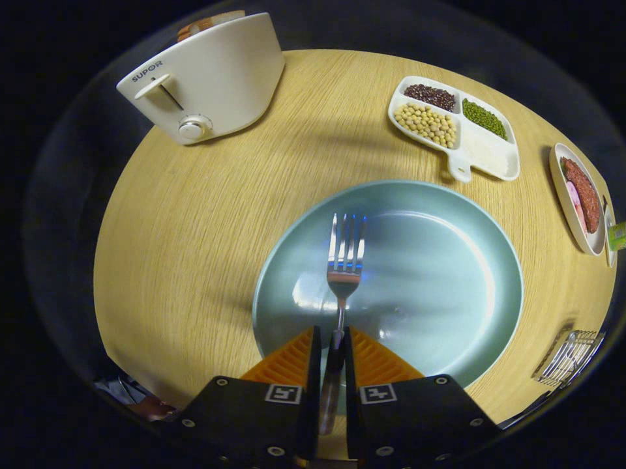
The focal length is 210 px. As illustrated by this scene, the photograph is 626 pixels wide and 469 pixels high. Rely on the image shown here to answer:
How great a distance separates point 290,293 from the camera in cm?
15.1

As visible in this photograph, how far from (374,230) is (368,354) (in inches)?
3.99

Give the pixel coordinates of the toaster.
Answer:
(204,78)

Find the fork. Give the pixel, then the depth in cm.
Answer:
(344, 260), 15.0 cm

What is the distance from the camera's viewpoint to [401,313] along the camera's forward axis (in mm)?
144

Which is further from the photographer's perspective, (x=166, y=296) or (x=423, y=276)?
(x=166, y=296)

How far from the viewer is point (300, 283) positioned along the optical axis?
153mm

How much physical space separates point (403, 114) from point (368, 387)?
9.85 inches

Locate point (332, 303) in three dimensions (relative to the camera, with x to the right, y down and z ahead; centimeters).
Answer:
(1.4, 5.8, 14.9)

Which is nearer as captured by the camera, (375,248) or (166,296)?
(375,248)

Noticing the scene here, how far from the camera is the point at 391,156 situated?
0.598 feet

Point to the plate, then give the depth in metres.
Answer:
[465,260], 0.141 metres

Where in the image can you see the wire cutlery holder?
[569,358]

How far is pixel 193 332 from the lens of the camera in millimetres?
166

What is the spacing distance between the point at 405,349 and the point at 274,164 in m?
0.22

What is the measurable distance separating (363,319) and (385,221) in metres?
0.09

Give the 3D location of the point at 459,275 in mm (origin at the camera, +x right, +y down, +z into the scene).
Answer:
(117, 37, 140)

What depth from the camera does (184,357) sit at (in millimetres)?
162

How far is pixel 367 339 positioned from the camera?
0.11 metres

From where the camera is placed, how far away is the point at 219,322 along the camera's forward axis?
16.6 centimetres

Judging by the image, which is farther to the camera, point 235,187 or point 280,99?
point 280,99

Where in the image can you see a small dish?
(579, 195)
